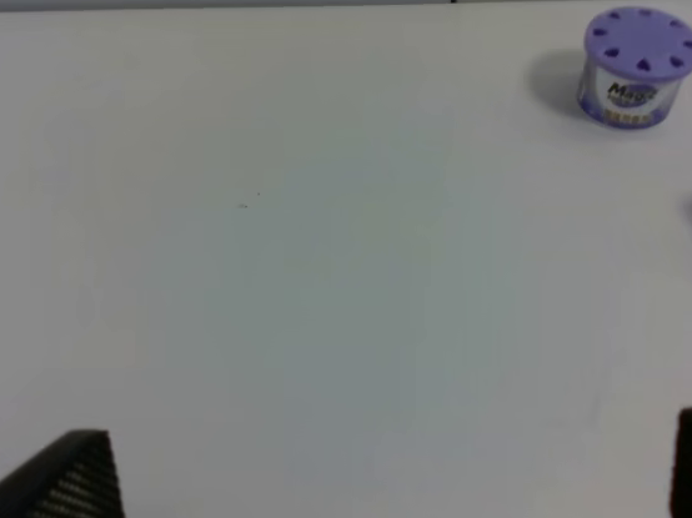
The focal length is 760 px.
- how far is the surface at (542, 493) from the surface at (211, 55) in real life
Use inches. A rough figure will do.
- 16 inches
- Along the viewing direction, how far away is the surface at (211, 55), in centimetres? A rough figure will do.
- 59 centimetres
